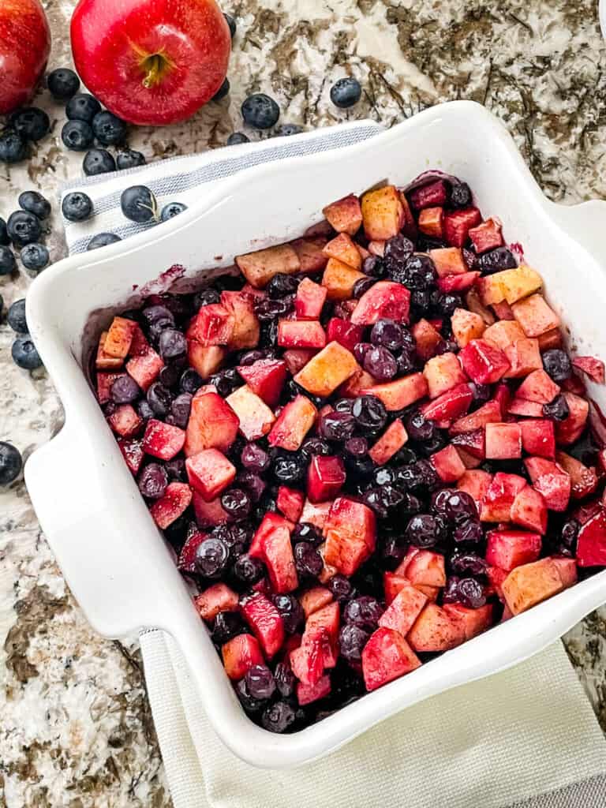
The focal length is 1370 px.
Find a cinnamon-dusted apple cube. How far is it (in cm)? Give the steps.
Location: (210, 424)
Endpoints: (198, 453), (218, 394)
Size in the image = sqrt((218 - 198)^2 + (453 - 394)^2) = 62 px
Physical size: about 2.9 cm
Distance from the camera = focal length * physical size / size in the image = 1370 * 2.9 / 62 = 64.1 cm
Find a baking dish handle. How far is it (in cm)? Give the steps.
Location: (104, 537)
Endpoints: (51, 440), (166, 630)
Size in the image = sqrt((166 - 51)^2 + (630 - 440)^2) = 222 px
Physical size: about 9.3 cm
Distance from the camera = focal length * physical size / size in the image = 1370 * 9.3 / 222 = 57.4 cm
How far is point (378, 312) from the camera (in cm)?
63.7
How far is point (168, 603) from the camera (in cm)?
57.5
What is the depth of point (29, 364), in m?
0.732
